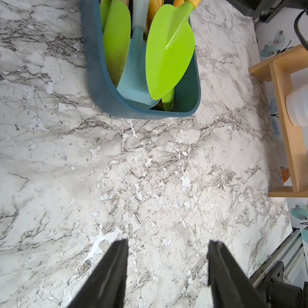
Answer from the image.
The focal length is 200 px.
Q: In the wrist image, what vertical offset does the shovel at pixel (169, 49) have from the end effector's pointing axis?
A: 6.1cm up
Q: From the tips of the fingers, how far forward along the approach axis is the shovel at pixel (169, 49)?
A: 21.5cm
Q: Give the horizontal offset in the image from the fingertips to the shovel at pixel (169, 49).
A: 0.3cm right
